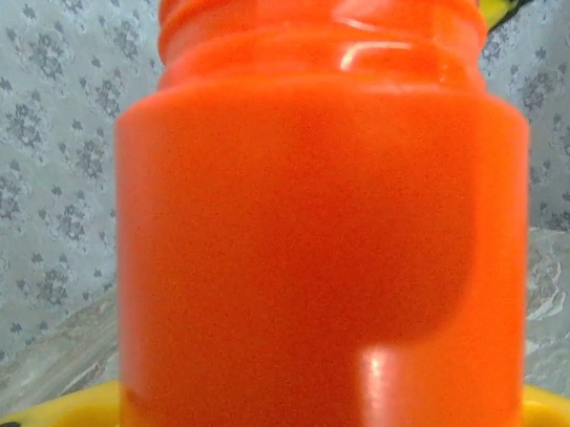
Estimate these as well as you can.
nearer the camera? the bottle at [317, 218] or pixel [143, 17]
The bottle at [317, 218]
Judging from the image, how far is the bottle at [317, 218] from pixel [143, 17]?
666 millimetres
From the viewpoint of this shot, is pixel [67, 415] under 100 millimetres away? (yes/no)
Yes
